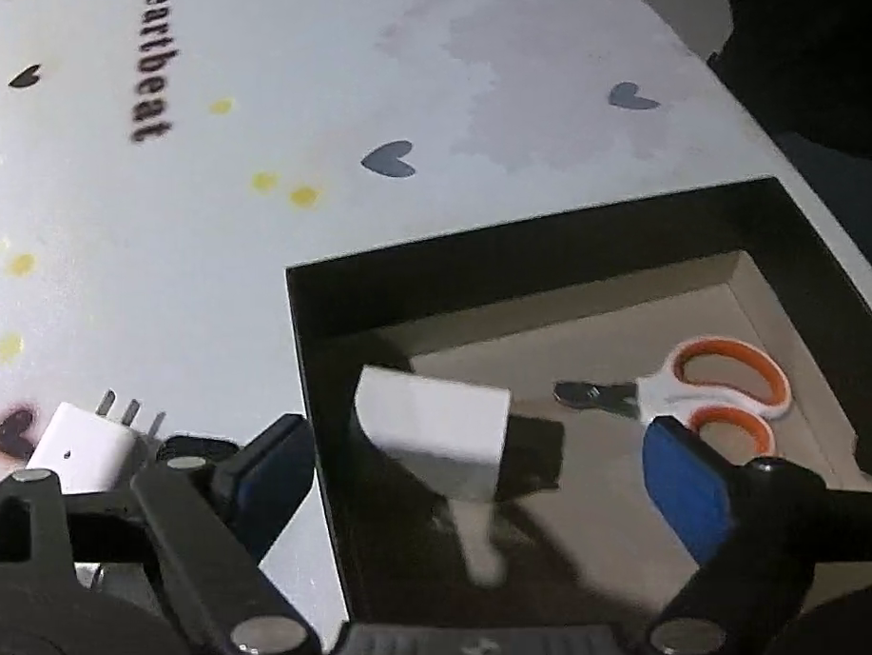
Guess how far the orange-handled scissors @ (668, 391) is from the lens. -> about 0.272m
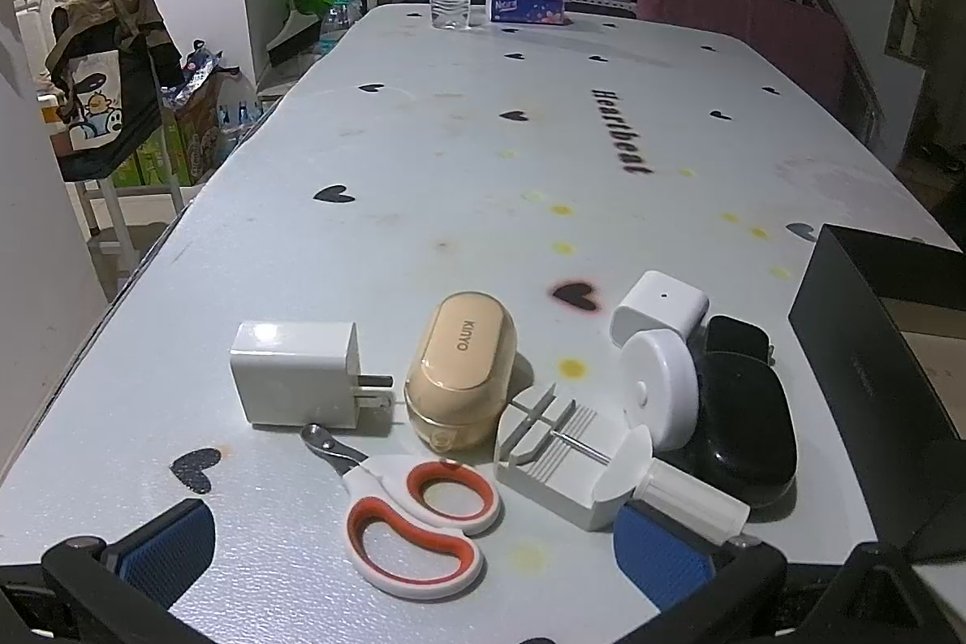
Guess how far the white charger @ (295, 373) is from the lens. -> about 0.247m
